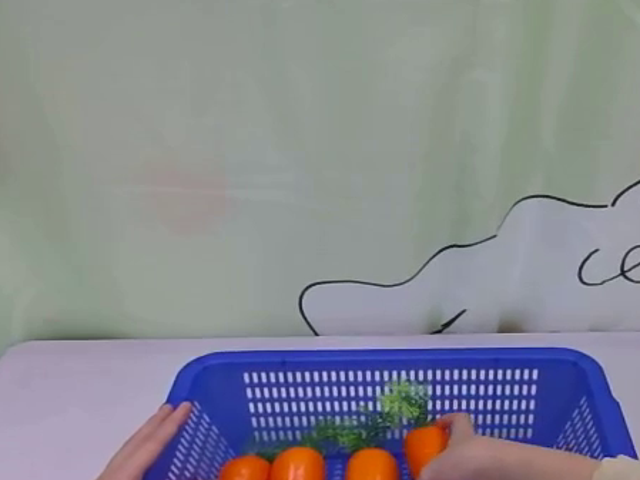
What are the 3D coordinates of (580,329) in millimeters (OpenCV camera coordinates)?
(286, 105, 715)

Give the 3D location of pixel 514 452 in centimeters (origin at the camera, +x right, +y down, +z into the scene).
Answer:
(11.3, 13.6, 37.4)

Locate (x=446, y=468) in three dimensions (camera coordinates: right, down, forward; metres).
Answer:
(0.080, 0.160, 0.411)

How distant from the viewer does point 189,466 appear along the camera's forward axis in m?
0.52

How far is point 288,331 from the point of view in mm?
756

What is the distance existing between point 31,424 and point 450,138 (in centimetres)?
49.2

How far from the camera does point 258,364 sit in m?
0.57

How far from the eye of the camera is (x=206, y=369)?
0.57 m

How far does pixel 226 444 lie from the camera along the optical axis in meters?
0.57

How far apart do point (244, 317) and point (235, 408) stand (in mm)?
187

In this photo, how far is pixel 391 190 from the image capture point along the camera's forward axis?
2.059 ft

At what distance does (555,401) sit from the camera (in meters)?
0.54

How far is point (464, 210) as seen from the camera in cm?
63.1

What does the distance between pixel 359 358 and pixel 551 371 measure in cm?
15.9

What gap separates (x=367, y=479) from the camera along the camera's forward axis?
20.25 inches
